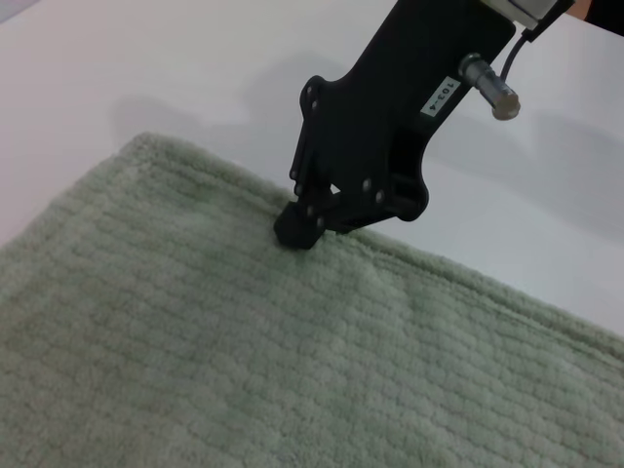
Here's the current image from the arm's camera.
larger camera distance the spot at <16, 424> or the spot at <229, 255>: spot at <229, 255>
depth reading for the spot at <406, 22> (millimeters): 206
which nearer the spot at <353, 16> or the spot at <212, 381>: spot at <212, 381>
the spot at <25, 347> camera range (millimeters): 241
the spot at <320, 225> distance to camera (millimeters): 275
